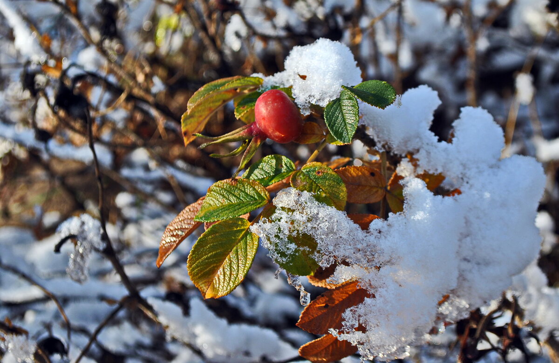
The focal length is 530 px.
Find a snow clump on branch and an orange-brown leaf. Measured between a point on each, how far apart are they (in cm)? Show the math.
Snow clump on branch: pixel (424, 229), depth ≈ 23.1 cm
Orange-brown leaf: pixel (330, 308), depth ≈ 22.2 cm
Gap across the image ≈ 5.2 cm
Depth gap = 23.1 − 22.2 = 0.9 cm
Straight-line distance = √(gap across the image² + depth gap²) = √(5.2² + 0.9²) = 5.3 cm
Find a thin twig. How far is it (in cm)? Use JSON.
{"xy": [103, 220], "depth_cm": 31.9}
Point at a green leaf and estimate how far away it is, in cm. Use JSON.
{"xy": [212, 102], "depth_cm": 24.4}
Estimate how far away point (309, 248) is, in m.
0.211
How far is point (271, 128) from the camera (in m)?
0.213
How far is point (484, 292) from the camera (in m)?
0.250
